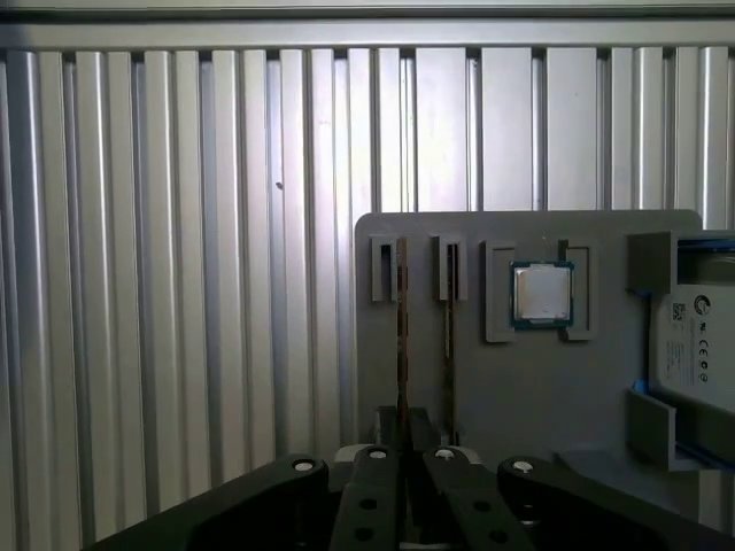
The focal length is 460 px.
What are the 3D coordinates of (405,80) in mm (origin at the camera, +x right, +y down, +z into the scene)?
(22, -118, 267)

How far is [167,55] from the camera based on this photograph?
0.860 ft

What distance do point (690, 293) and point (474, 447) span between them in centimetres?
14.2

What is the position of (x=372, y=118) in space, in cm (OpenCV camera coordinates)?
(0.2, -9.5, 26.6)

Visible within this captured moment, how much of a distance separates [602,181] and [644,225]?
0.04 m

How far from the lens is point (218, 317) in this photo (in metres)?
0.27

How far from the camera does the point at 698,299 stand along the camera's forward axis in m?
0.22

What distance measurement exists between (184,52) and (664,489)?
38.6 centimetres

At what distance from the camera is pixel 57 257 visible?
26.6 centimetres

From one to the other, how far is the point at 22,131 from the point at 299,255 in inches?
6.97

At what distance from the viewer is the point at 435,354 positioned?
26.3 centimetres

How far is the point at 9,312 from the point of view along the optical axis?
0.877 ft

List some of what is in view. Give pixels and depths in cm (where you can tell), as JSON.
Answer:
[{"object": "ram", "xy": [403, 333]}, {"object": "grey holder tray", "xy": [517, 392], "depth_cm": 26.5}, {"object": "small square silver chip", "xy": [541, 294], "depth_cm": 25.2}]

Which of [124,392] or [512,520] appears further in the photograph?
[124,392]

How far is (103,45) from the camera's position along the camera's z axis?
260 millimetres

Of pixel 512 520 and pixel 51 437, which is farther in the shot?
pixel 51 437

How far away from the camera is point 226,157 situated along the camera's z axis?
265 mm
